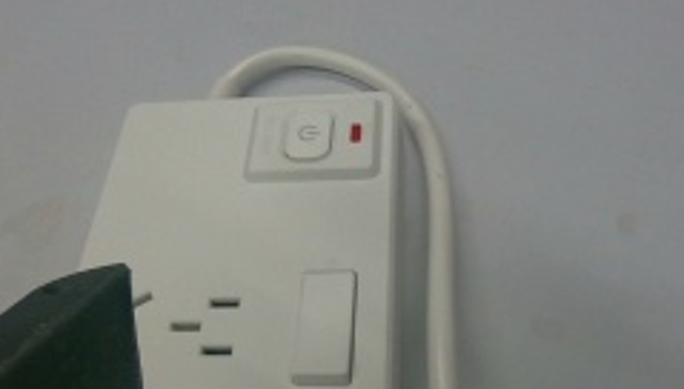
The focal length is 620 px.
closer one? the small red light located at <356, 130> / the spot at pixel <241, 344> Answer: the spot at pixel <241, 344>
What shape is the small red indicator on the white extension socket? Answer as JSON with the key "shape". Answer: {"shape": "rectangle"}
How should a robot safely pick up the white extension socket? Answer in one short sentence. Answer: Grip it by its plastic sides and keep metal away from the socket slots.
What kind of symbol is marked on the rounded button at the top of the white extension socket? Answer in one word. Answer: Power
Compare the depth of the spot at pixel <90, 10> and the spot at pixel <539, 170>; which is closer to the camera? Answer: the spot at pixel <539, 170>
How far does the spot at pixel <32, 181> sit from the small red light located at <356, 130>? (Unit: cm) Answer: 12.0cm
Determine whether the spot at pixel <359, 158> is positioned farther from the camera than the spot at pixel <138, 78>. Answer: no
